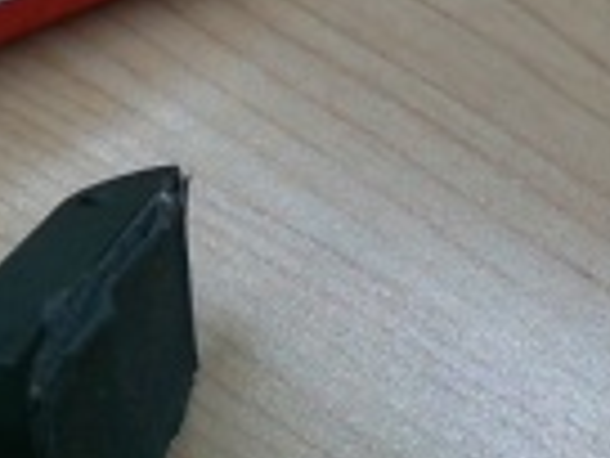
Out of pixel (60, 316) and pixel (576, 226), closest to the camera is pixel (60, 316).
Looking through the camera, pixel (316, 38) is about 127 millimeters away.
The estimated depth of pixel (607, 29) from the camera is 122 millimeters.
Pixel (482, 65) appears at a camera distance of 122 millimeters.
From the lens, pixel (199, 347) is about 111 millimeters away.
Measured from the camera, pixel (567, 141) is 115 millimeters away.
